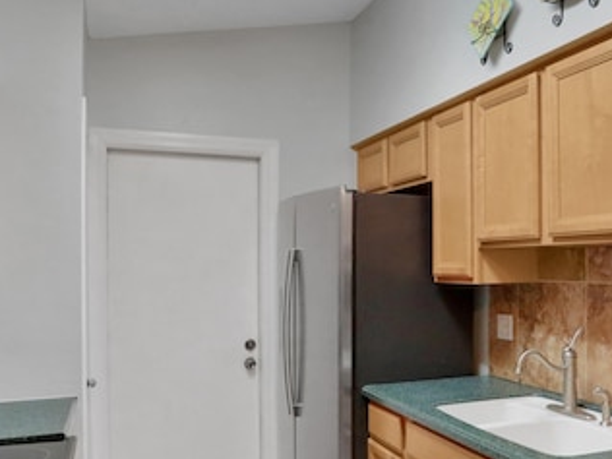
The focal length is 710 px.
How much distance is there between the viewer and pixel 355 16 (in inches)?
150

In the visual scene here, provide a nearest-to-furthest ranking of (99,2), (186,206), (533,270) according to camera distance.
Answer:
(533,270)
(99,2)
(186,206)

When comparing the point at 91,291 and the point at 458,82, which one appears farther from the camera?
the point at 91,291

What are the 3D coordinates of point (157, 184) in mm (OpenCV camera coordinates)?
(-720, -220, 3742)

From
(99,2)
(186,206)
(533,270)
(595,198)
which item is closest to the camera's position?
(595,198)

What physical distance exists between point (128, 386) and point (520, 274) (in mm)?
2074

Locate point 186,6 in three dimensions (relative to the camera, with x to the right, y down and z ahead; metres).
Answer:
(-0.51, -0.99, 3.33)

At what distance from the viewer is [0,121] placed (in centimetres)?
285

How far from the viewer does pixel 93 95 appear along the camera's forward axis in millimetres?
3641

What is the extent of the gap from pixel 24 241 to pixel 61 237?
0.12 metres

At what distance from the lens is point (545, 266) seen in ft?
8.56

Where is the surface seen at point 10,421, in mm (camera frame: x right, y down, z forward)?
(-940, 628, 2482)

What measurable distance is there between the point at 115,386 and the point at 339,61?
2035 mm

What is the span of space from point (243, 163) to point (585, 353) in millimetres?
2118

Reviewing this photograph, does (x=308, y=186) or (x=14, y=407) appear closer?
(x=14, y=407)

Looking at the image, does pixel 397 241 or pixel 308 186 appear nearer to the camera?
pixel 397 241

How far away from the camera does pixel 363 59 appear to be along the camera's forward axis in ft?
12.2

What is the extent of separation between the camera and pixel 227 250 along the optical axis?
3805 millimetres

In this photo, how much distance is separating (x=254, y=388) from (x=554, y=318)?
1810 millimetres

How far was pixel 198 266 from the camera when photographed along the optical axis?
3771mm

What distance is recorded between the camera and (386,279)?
9.57ft

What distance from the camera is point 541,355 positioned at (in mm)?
2448

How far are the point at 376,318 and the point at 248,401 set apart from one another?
1211 millimetres
